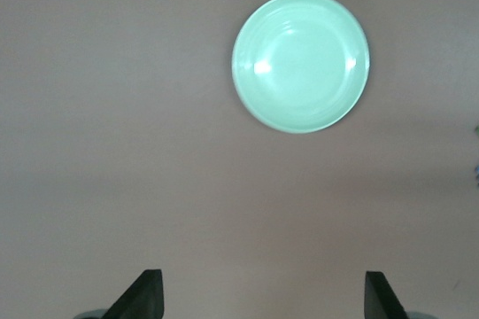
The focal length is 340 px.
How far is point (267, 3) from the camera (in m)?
0.492
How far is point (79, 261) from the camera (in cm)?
61.2
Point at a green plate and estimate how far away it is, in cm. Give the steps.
Location: (301, 59)
Endpoints: (232, 62), (369, 62)
Apparent size = 369 - 232 = 137 px
Actual size ≈ 20.2 cm
Distance from the camera = focal length · actual size / apparent size = 340 · 20.2 / 137 = 50.1 cm
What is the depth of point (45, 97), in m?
0.552
